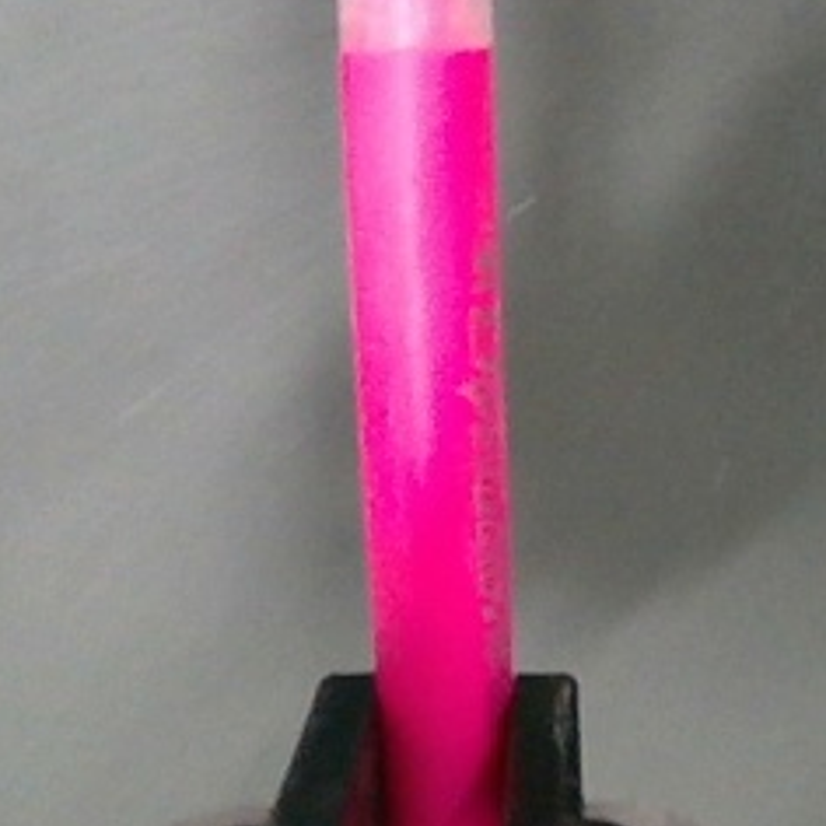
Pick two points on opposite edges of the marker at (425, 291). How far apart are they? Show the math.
Real span ≈ 1.5 cm
Edges: (352, 294), (499, 289)
Span in the image = sqrt((499 - 352)^2 + (294 - 289)^2) = 147 px
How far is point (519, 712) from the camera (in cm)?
14.9
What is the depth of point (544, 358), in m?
0.203
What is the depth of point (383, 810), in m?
0.148
